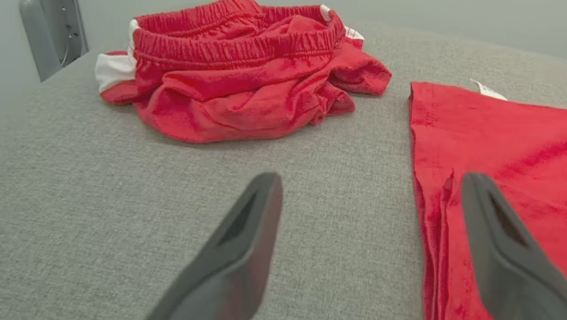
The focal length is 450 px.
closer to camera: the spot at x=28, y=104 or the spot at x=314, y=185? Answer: The spot at x=314, y=185.
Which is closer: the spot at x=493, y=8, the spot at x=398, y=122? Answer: The spot at x=398, y=122.
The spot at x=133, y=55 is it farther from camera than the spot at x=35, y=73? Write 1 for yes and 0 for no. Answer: 0
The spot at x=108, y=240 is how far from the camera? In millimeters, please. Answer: Around 251 millimetres.
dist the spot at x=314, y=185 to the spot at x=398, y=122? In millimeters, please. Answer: Around 96 millimetres.
